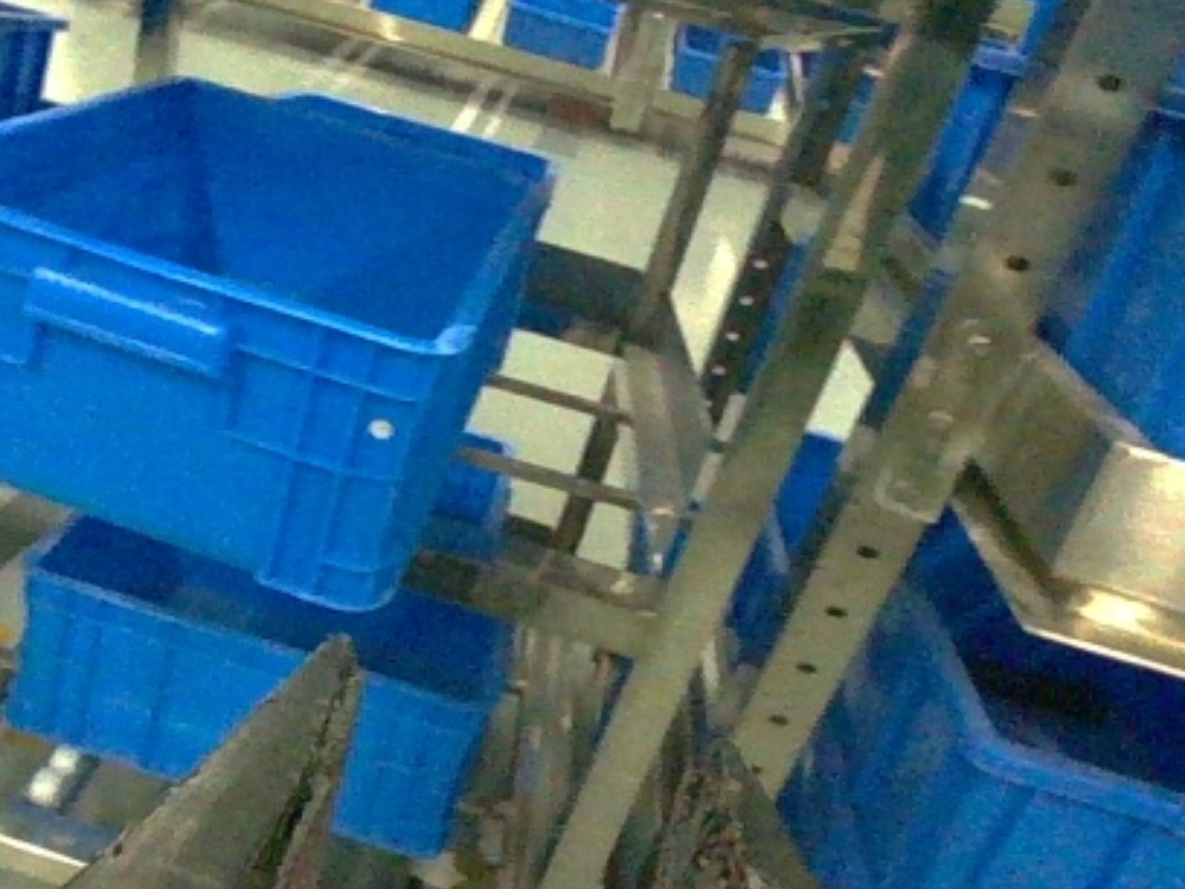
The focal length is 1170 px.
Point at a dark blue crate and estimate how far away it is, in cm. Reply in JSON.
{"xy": [152, 646], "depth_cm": 99.2}
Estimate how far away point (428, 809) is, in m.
1.02
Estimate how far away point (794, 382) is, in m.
0.64
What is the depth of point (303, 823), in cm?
8.3
